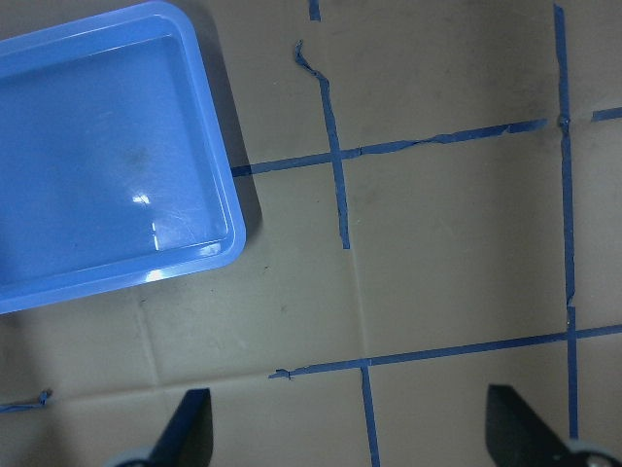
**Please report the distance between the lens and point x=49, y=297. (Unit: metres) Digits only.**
0.484

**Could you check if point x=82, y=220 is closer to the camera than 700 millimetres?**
Yes

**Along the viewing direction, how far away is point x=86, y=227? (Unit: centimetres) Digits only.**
49.6

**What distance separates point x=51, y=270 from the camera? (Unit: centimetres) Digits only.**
50.8

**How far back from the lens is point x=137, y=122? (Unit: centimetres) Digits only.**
47.1

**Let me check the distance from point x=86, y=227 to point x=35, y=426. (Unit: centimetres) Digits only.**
26.8

